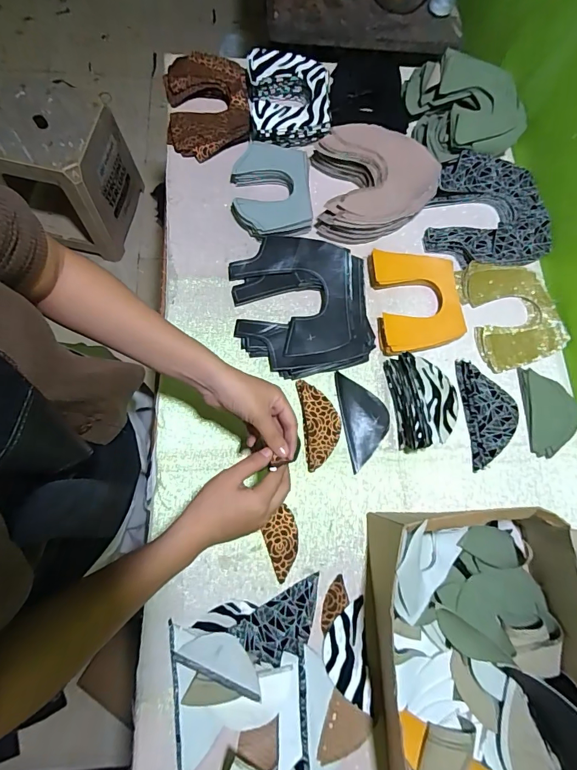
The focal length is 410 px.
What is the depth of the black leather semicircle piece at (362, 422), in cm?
56.5
